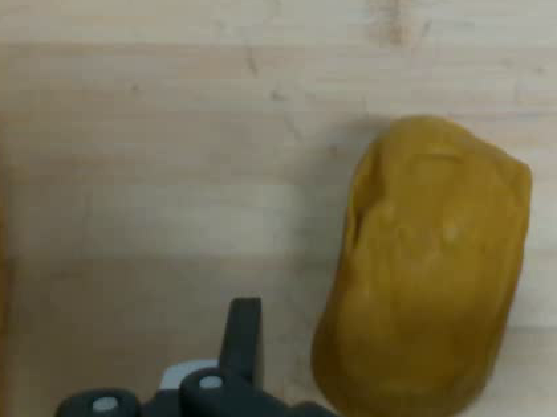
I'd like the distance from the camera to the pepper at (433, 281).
21.3 centimeters
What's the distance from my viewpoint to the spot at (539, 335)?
25.8 centimeters
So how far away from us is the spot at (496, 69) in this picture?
27.8 centimeters
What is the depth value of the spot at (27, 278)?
26.2 centimeters
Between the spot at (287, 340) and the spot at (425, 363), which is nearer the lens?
the spot at (425, 363)
